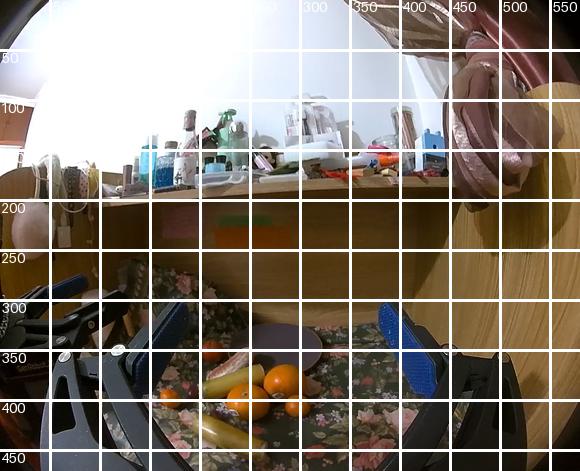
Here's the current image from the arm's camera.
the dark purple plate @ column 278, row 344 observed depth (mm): 454
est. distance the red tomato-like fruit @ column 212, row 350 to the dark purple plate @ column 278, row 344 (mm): 145
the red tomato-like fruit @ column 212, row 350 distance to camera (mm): 382
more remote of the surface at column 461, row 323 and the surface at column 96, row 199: surface at column 96, row 199
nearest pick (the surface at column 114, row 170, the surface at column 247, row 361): surface at column 247, row 361
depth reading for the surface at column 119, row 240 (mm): 493
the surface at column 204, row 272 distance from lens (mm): 586
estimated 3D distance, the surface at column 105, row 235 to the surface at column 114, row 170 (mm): 340
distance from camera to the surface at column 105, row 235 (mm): 436
